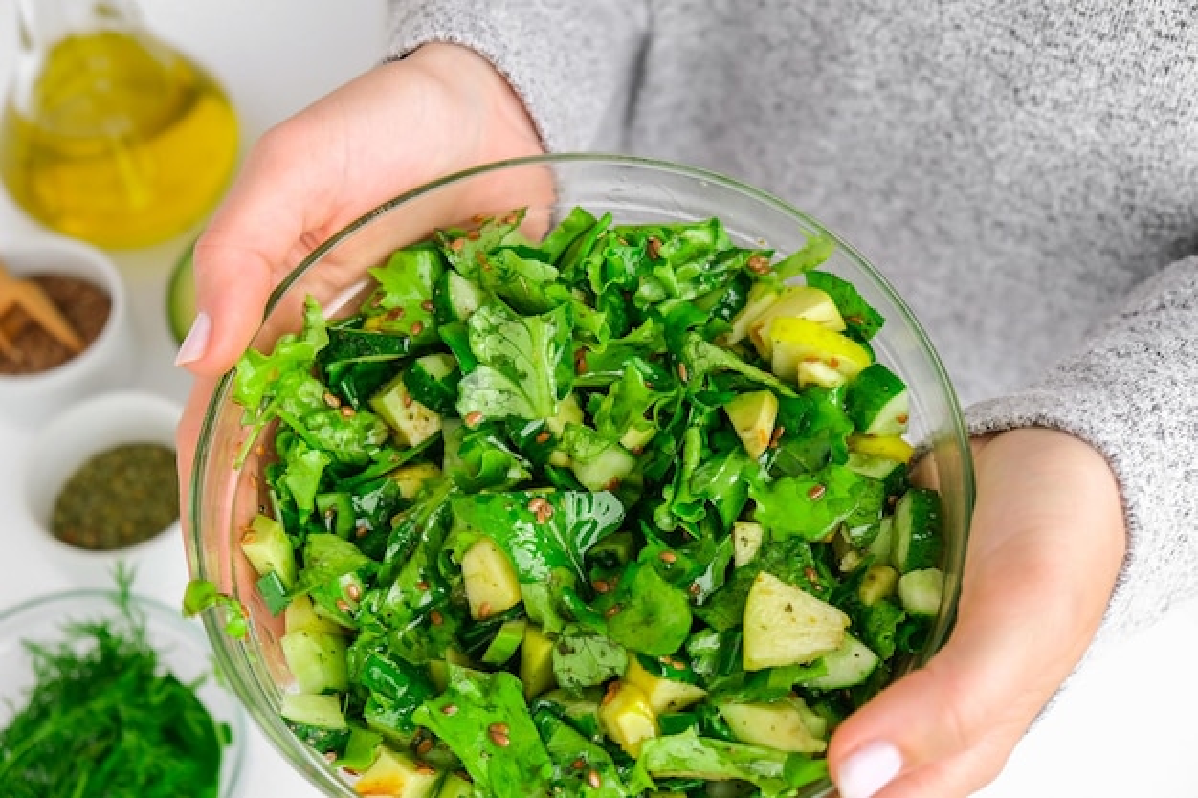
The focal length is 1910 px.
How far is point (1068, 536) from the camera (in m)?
0.512
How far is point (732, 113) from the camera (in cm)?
70.8
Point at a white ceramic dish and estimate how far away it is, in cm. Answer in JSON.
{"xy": [87, 444], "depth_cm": 69.9}
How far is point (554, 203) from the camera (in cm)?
59.0
